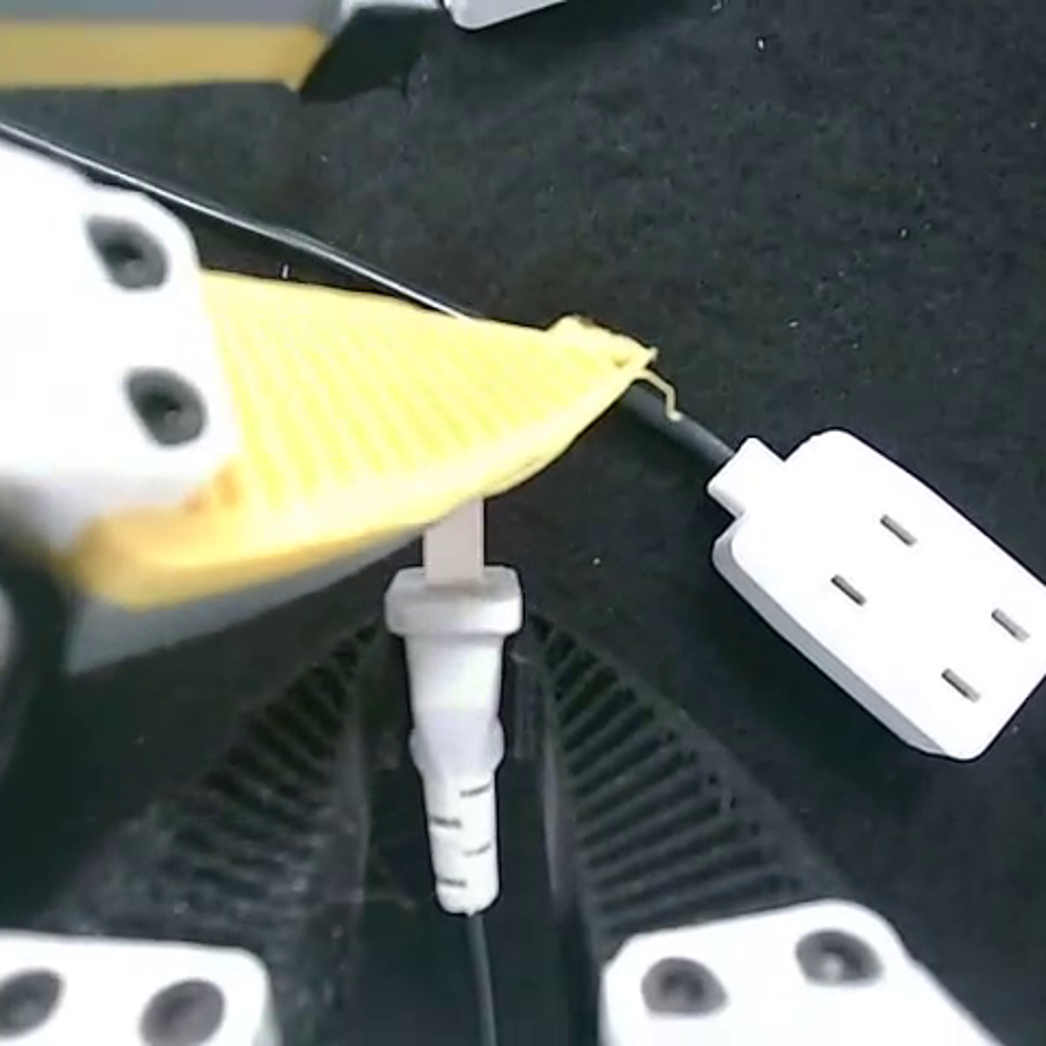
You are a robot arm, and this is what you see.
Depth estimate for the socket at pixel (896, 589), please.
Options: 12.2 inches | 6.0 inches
6.0 inches
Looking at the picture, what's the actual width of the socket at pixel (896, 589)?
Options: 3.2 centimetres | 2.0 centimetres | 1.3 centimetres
3.2 centimetres
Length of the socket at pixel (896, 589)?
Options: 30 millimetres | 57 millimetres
57 millimetres
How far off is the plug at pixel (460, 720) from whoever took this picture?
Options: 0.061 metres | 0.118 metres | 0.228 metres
0.118 metres
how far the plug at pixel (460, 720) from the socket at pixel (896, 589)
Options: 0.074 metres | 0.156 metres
0.074 metres
